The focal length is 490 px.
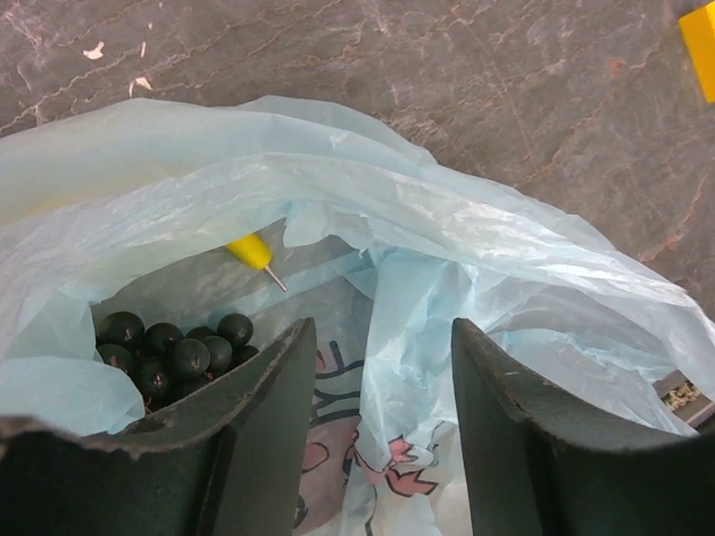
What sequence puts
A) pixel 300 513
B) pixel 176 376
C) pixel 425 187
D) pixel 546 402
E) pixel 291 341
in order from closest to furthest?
pixel 546 402 → pixel 291 341 → pixel 425 187 → pixel 176 376 → pixel 300 513

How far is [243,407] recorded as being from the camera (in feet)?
0.270

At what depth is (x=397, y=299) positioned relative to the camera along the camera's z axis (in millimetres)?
237

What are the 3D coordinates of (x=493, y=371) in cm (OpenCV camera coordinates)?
(2.7, 2.1, 9.6)

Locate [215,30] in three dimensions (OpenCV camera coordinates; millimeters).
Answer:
(-77, -130, 273)

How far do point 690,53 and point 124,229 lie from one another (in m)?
0.449

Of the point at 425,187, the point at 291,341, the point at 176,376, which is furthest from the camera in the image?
the point at 176,376

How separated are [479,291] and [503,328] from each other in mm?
28

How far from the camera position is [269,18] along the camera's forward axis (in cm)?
28.2

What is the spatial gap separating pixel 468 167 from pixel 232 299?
0.568 feet

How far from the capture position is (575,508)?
0.053m

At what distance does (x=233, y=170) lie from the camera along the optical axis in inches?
7.75

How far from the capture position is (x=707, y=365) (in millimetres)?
165

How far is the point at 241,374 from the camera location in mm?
100

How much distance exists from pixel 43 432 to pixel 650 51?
18.40 inches

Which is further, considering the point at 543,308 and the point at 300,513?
the point at 300,513

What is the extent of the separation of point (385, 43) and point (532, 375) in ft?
0.866

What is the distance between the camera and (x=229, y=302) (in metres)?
0.275

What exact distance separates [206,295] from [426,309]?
12.0cm

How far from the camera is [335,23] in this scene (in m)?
0.294

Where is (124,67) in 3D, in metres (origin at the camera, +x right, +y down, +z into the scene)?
(-0.119, -0.103, 0.259)

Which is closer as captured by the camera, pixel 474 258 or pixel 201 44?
pixel 474 258

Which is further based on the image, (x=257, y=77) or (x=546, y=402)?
(x=257, y=77)
